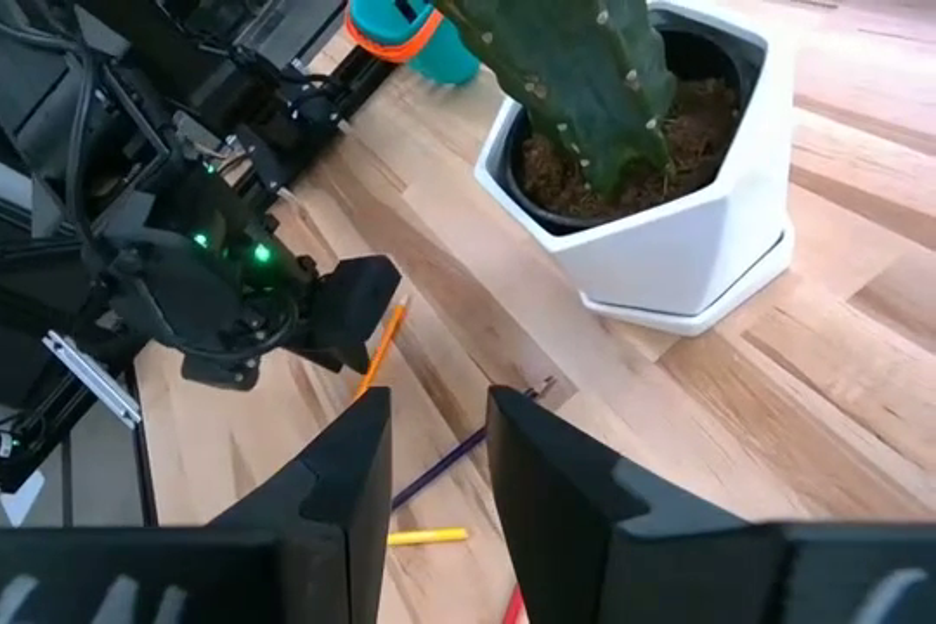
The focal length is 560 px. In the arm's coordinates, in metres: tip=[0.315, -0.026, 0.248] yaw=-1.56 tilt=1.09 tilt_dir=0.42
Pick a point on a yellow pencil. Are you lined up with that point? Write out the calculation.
Yellow pencil: at (409, 538)
Going straight down, the gripper lands at: (725, 576)
Gap right in the image ≈ -0.187 m
Gap up in the image ≈ 0.040 m
Image right, in the arm's axes = (cos(yaw), sin(yaw)) = (cos(-1.56), sin(-1.56)) = (0.011, -1.000)
Image up, in the arm's axes = (-sin(yaw), cos(yaw)) = (1.000, 0.011)
Move = gap right × image right + gap up × image up = -0.187 × (0.011, -1.000) + 0.040 × (1.000, 0.011) = (0.038, 0.187) m
New position = tip + move = (0.315, -0.026) + (0.038, 0.187) = (0.353, 0.161) m
Distance to move = √(0.038² + 0.187²) = 0.191 m
Lined up (within 0.02 m)? 0.191 ≥ 0.02, so no
